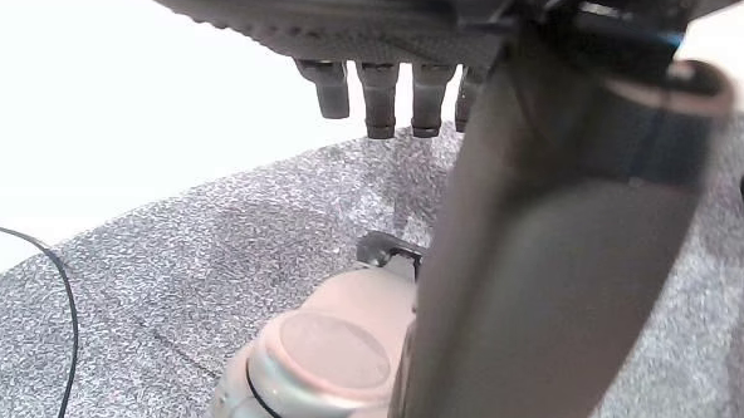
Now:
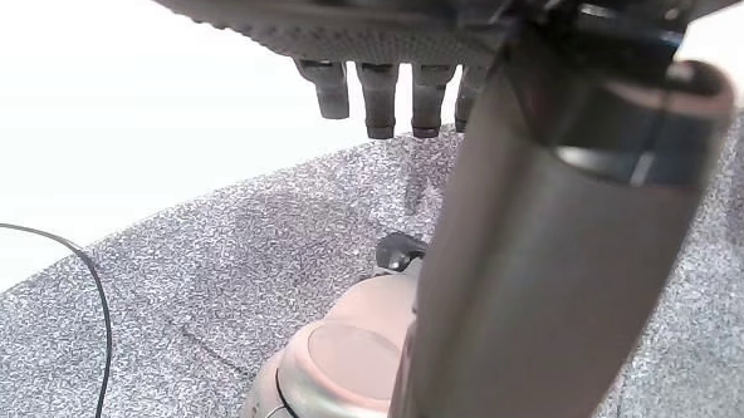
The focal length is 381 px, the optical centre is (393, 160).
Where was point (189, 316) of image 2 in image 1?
[161, 318]
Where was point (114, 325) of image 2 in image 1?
[82, 327]
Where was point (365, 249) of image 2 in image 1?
[345, 247]
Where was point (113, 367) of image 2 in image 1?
[80, 371]
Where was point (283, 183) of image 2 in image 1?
[262, 180]
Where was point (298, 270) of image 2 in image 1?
[276, 269]
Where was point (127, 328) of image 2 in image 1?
[96, 330]
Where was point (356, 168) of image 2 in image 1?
[337, 166]
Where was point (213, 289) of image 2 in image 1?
[187, 289]
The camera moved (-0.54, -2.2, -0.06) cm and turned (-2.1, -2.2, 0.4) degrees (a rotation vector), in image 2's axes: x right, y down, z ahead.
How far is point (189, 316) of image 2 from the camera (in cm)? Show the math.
Same point in image 1: (161, 318)
Lens distortion: small
With the camera's turn undone = (161, 318) rotated by (2.1, 2.2, -0.4) degrees = (185, 300)
Disparity in y = 300 − 316 = -16 px
Pixels from centre = 300 − 160 = 140 px
Depth = (focal length × move down − pixels from centre × move ahead) ÷ disparity = (381 × (-2.2) − 140 × (-0.06)) ÷ (-16) = (-838.2 − (-8.4)) ÷ (-16) = -829.8 ÷ (-16) = 51.9 cm
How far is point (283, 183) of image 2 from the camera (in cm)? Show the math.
Same point in image 1: (262, 180)
Lens distortion: small
With the camera's turn undone = (262, 180) rotated by (2.1, 2.2, -0.4) degrees = (278, 167)
Disparity in y = 167 − 183 = -16 px
Pixels from centre = 167 − 160 = 7 px
Depth = (focal length × move down − pixels from centre × move ahead) ÷ disparity = (381 × (-2.2) − 7 × (-0.06)) ÷ (-16) = (-838.2 − (-0.42)) ÷ (-16) = -837.78 ÷ (-16) = 52.4 cm
